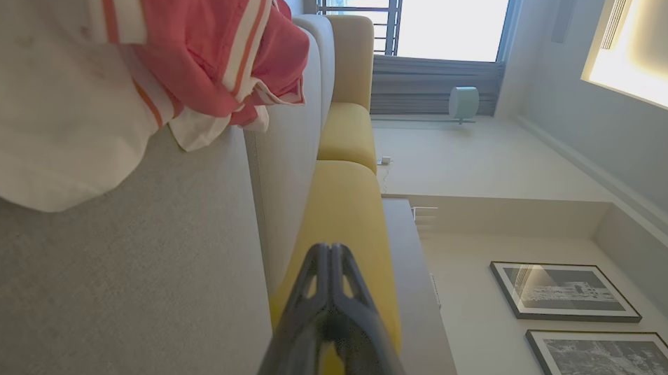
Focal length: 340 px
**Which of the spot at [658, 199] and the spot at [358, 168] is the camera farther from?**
spot at [658, 199]

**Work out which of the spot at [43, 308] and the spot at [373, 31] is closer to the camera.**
spot at [43, 308]

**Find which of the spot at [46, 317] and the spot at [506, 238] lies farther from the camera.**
spot at [506, 238]

